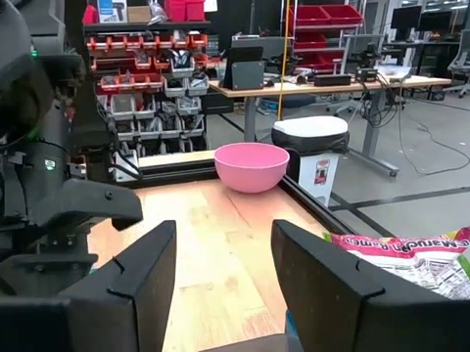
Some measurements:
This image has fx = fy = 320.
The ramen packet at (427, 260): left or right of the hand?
right

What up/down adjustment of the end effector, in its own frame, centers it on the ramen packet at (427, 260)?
down 4.1 in

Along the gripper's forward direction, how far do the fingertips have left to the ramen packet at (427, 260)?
5.1 in

